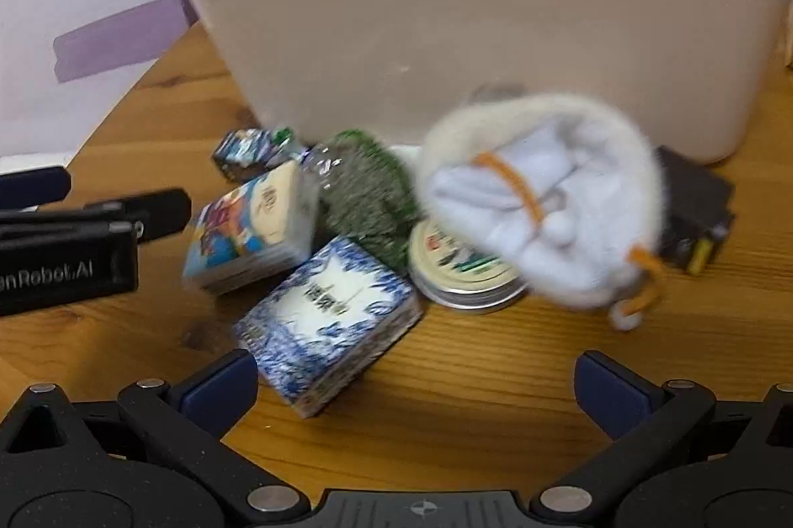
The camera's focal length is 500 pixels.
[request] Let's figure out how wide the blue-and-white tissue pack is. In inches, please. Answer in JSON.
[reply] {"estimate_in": 2.5}
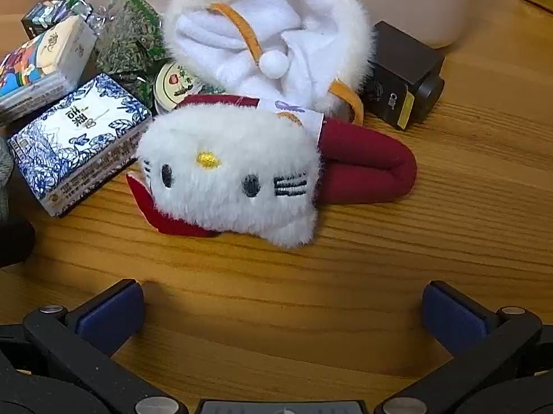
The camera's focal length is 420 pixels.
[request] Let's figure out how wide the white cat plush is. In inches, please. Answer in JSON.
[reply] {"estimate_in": 1.8}
